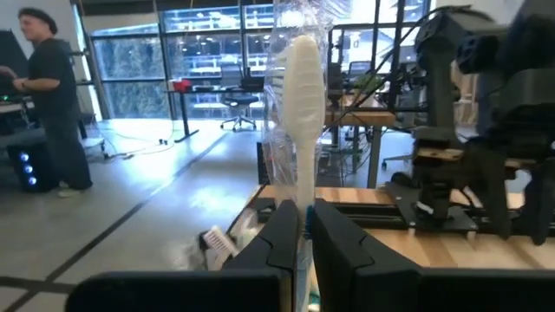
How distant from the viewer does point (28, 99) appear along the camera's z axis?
2853mm

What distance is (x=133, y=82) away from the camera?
4.78 m

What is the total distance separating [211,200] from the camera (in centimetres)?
254.7

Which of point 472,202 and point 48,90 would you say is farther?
point 48,90

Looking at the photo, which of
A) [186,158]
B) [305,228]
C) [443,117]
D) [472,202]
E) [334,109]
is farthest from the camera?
[186,158]

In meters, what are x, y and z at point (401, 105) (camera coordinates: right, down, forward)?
(0.792, -0.347, 1.819)

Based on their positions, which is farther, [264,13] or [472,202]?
[264,13]

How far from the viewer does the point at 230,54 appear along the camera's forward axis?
4478 mm

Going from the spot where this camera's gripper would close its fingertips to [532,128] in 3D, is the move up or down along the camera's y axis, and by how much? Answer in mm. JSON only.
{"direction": "up", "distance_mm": 47}

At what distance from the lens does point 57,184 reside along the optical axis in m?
2.85

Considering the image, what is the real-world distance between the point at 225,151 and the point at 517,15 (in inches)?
147.56

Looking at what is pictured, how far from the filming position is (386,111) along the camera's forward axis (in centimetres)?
177.8

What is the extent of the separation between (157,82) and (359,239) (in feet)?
17.29

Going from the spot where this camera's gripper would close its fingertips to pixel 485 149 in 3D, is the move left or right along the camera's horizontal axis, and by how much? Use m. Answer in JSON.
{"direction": "right", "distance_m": 0.187}

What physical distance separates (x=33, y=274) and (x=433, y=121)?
2.28 m

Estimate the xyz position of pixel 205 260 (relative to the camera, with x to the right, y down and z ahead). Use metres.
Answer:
(-0.130, 0.181, 0.497)

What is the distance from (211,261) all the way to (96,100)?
538.6cm

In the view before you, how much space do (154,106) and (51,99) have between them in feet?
8.35

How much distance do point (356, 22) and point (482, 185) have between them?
3.88 meters

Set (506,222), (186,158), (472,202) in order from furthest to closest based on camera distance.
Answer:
(186,158), (472,202), (506,222)

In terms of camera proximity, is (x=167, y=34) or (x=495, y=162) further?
(x=167, y=34)

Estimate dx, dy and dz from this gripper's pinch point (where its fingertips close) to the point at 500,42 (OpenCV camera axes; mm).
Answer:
(236, -149, 199)

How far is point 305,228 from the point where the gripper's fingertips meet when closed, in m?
0.01

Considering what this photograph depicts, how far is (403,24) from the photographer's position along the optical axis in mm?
1628

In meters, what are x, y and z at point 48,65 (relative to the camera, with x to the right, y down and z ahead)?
(-1.868, -0.757, 2.252)

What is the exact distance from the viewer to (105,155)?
12.285 feet

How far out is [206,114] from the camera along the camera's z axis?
4.75 meters
